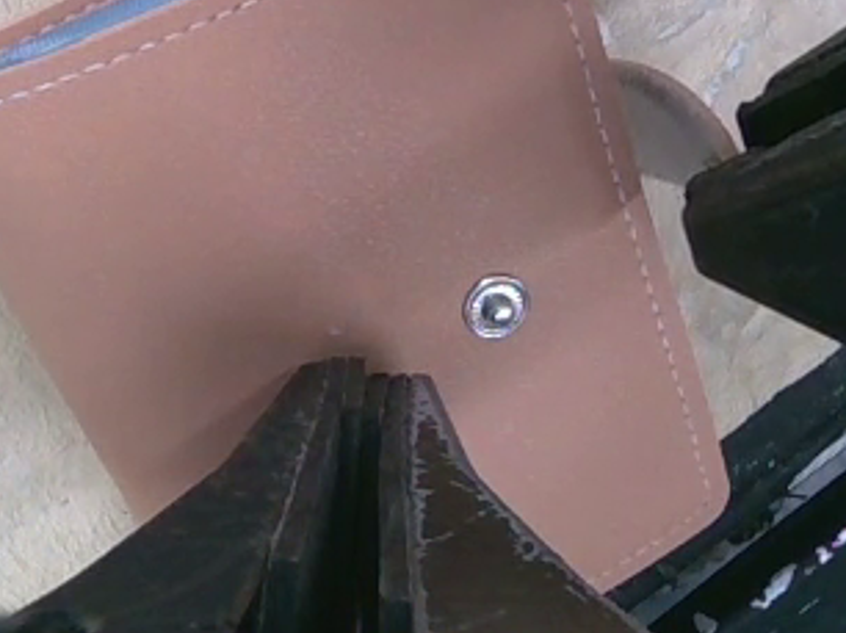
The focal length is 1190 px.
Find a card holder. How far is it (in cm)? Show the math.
Location: (277, 158)
Endpoints: (77, 418), (631, 148)
Apparent span = √((631 - 77)² + (418 - 148)²) = 616 px
Real span ≈ 7.8 cm
Depth = focal length × real span / apparent span = 1190 × 7.8 / 616 = 15.1 cm
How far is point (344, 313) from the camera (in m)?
0.146
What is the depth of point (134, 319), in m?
0.141
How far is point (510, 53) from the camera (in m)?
0.144
